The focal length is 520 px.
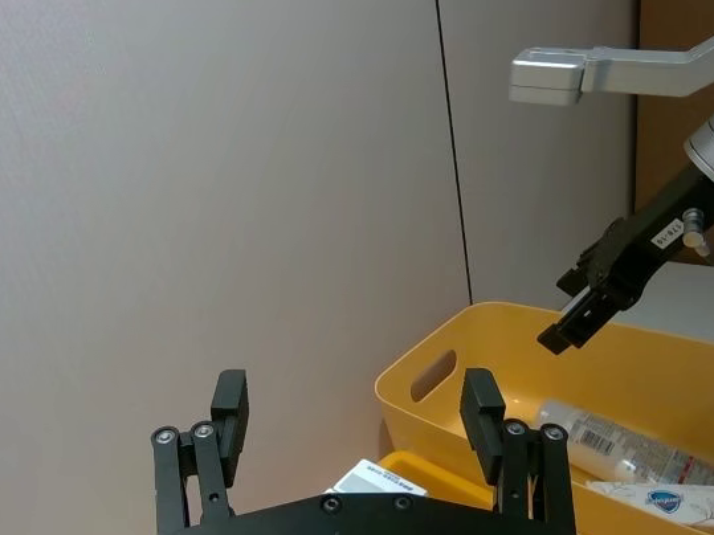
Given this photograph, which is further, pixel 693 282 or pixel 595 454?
pixel 693 282

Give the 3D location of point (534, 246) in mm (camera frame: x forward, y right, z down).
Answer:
(679, 227, -26)

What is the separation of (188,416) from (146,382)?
4.4cm

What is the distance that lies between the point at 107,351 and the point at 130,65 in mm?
174

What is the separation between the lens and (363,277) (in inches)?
18.42

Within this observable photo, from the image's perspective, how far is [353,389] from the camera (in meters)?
0.479

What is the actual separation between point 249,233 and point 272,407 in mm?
143

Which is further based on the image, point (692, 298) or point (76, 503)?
point (692, 298)

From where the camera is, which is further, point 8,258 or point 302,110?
point 302,110

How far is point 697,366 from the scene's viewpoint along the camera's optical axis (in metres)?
0.450

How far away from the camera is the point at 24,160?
27.4 cm

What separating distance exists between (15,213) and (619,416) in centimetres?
53.3

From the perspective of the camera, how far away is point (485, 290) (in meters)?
0.615

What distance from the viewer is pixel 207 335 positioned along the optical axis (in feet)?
1.198

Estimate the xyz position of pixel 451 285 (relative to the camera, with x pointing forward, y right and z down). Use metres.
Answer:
(0.564, 0.100, 0.020)

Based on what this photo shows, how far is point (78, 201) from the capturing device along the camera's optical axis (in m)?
0.295

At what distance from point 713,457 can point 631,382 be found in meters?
0.089

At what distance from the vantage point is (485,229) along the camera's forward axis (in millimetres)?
594

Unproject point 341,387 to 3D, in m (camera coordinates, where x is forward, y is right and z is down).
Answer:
(0.469, -0.015, 0.109)

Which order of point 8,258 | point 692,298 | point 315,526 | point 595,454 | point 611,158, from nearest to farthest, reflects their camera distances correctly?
point 315,526 < point 8,258 < point 595,454 < point 692,298 < point 611,158

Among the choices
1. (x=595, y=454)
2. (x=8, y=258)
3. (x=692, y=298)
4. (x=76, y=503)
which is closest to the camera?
(x=8, y=258)

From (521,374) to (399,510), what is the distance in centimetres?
48.3

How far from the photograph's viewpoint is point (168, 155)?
0.329 meters
